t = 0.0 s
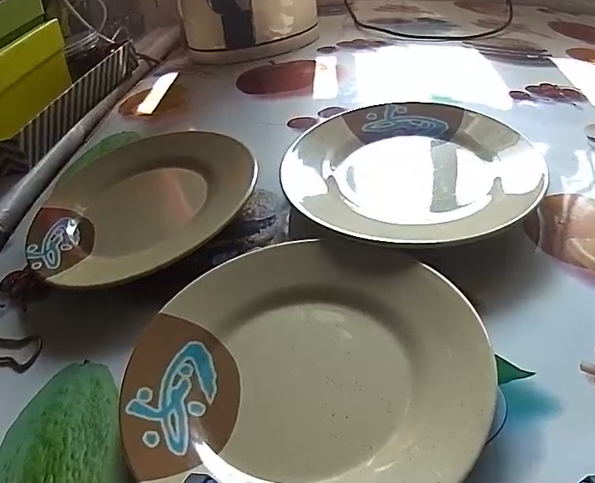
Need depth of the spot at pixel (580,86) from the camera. 393 millimeters
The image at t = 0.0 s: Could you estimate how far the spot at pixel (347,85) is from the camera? 417 millimeters
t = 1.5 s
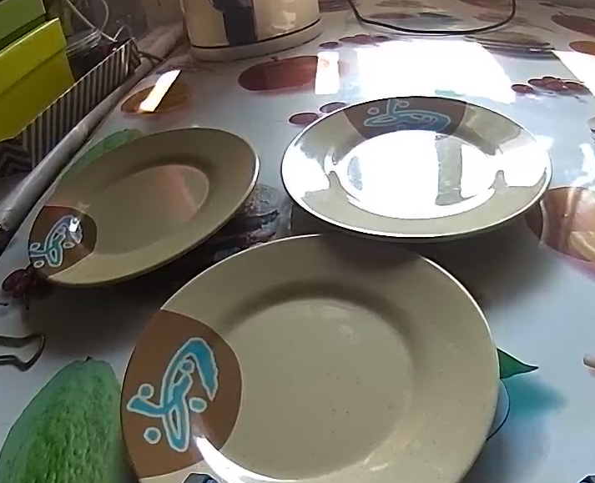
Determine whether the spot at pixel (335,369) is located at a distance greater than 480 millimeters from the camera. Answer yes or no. no
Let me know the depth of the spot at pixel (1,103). 416 millimeters
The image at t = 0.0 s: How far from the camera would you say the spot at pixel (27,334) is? 254 millimeters
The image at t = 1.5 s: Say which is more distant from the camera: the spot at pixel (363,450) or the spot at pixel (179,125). the spot at pixel (179,125)
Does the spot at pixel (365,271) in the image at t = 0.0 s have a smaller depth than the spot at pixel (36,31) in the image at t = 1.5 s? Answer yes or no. yes
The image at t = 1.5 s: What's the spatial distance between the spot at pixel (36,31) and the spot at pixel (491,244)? 473 millimeters
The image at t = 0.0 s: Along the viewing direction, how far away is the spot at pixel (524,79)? 406 millimeters
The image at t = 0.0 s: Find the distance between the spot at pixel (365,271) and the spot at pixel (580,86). 311 millimeters
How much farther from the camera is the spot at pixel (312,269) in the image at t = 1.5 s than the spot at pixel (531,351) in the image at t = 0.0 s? 41 millimeters
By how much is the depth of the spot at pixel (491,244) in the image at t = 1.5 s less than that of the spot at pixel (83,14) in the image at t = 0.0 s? 312 millimeters
